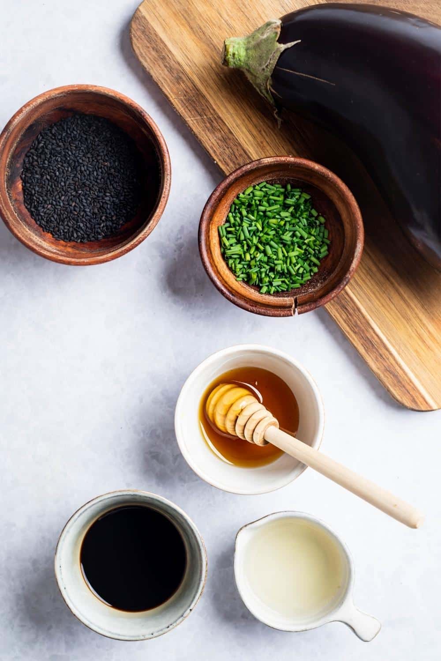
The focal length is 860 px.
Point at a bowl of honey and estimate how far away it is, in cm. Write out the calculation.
Location: (270, 392)
Edge pixels: (207, 482), (288, 355)
Size in the image = sqrt((288 - 207)**2 + (482 - 355)**2) = 151 px
Physical size ~ 8.6 cm
Distance = focal length * physical size / size in the image = 860 * 8.6 / 151 = 49.0 cm
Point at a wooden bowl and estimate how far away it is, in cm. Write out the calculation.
Location: (326, 206)
Edge pixels: (204, 264), (359, 210)
Size in the image = sqrt((359 - 204)**2 + (264 - 210)**2) = 164 px
Physical size ~ 9.5 cm
Distance = focal length * physical size / size in the image = 860 * 9.5 / 164 = 49.8 cm
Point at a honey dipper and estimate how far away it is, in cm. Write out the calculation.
Location: (266, 431)
Edge pixels: (209, 395), (421, 524)
Size in the image = sqrt((421 - 209)**2 + (524 - 395)**2) = 248 px
Physical size ~ 13.6 cm
Distance = focal length * physical size / size in the image = 860 * 13.6 / 248 = 47.2 cm
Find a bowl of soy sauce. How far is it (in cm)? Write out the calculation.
Location: (130, 565)
Edge pixels: (63, 529), (196, 601)
Size in the image = sqrt((196 - 63)**2 + (601 - 529)**2) = 151 px
Physical size ~ 8.7 cm
Distance = focal length * physical size / size in the image = 860 * 8.7 / 151 = 49.5 cm
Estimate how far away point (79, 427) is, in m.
0.524
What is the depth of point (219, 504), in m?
0.519
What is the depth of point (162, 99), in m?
0.522
